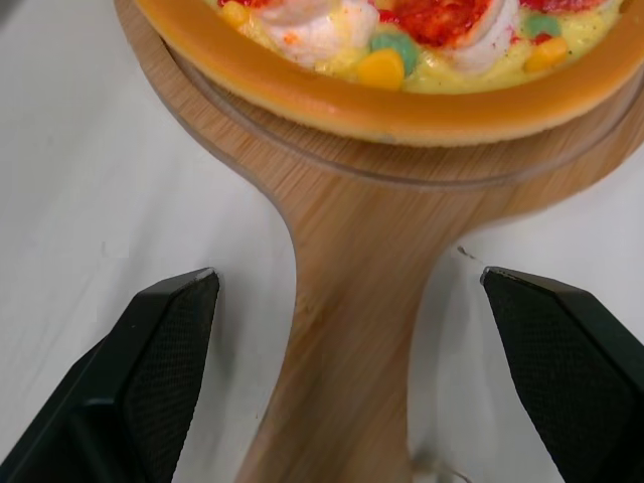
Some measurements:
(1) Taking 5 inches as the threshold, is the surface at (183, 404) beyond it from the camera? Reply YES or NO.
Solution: NO.
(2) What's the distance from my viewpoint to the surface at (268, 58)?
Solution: Approx. 3.7 inches.
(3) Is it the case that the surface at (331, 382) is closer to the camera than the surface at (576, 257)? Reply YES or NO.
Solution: YES.
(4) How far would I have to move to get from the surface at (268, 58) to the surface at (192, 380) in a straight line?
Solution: Approx. 2.9 inches.
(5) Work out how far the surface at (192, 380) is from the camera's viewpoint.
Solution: Approx. 3.2 inches.
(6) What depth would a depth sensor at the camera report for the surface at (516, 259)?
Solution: Approx. 4.6 inches.
